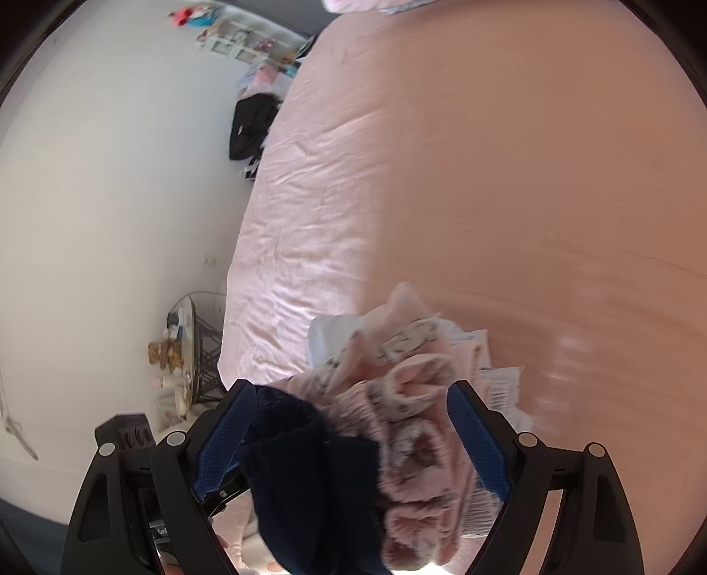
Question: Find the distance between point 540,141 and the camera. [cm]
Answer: About 18.6 centimetres.

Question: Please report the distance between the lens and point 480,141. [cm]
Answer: Roughly 23.8 centimetres from the viewpoint.

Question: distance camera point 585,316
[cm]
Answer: About 15.7 centimetres from the camera.

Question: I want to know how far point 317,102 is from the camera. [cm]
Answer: Roughly 53.0 centimetres from the viewpoint.

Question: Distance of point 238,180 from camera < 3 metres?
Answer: yes

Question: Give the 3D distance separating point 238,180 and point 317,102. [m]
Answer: The distance is about 1.419 metres.

